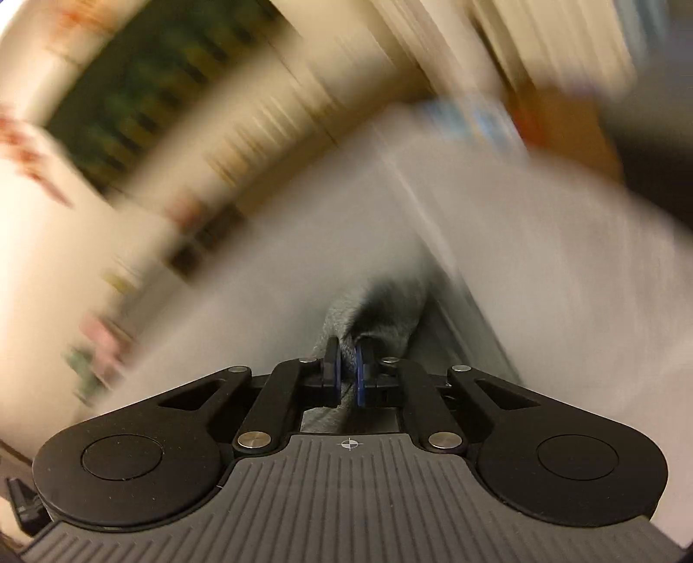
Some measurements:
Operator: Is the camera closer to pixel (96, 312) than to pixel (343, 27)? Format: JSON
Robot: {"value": false}
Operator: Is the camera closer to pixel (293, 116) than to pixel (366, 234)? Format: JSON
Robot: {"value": false}
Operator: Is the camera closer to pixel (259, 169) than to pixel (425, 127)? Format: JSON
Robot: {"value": false}
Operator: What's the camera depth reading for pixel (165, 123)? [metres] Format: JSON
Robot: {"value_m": 1.32}
